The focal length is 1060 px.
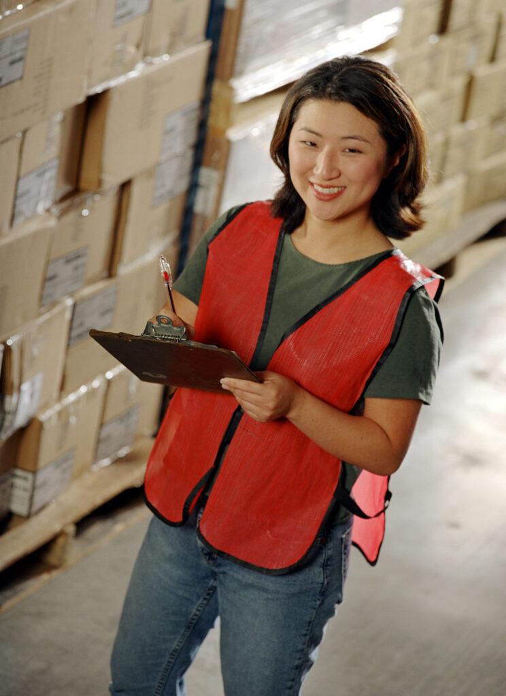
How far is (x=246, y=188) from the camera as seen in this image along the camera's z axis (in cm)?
402

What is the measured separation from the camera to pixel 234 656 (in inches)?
82.0

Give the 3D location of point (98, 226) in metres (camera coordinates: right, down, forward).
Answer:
(-0.49, -0.38, 3.35)

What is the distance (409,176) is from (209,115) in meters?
1.91

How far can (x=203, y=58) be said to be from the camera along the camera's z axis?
11.7ft

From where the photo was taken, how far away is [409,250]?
5785 mm

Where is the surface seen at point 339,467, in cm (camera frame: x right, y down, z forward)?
(17, 23, 204)

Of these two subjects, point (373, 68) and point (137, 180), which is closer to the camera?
point (373, 68)

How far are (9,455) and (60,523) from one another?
1.01 feet

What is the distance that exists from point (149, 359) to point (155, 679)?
2.33 ft

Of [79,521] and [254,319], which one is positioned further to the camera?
[79,521]

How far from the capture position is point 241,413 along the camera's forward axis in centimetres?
205

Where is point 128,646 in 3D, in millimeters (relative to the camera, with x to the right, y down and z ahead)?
(-260, 626, 2227)

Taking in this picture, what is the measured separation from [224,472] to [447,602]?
1.90 meters

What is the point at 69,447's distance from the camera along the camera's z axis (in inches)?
141

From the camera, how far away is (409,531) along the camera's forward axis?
407cm

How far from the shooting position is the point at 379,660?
3369mm

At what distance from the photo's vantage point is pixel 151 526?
7.29 feet

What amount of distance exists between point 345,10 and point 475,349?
202 centimetres

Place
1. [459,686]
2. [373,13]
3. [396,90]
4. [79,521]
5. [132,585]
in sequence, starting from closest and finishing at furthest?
1. [396,90]
2. [132,585]
3. [459,686]
4. [79,521]
5. [373,13]

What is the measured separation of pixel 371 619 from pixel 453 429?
147 cm

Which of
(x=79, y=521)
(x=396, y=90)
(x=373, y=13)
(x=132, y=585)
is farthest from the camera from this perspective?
(x=373, y=13)

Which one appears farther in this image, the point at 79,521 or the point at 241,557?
the point at 79,521
